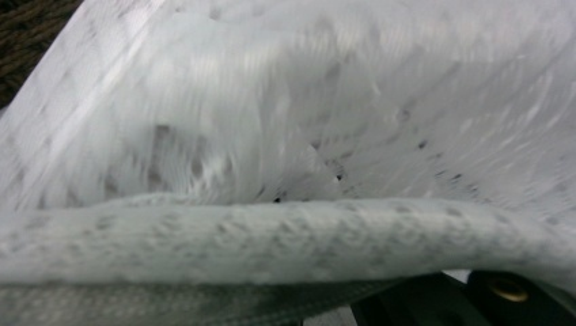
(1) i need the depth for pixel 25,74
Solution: The depth is 17.2 cm.
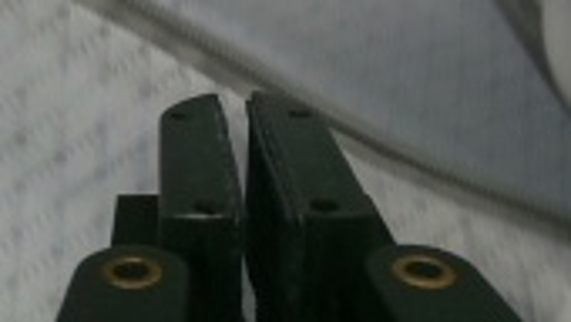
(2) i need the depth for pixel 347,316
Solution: The depth is 8.1 cm.
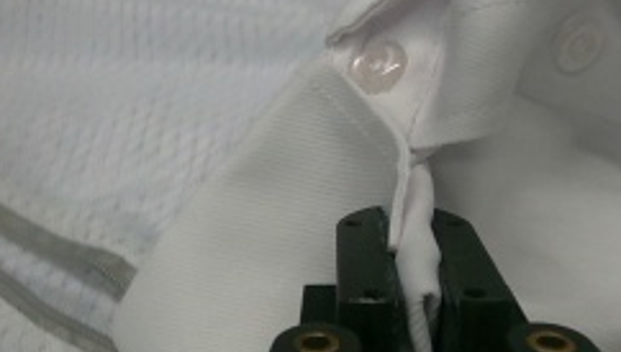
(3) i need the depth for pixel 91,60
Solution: The depth is 21.9 cm.
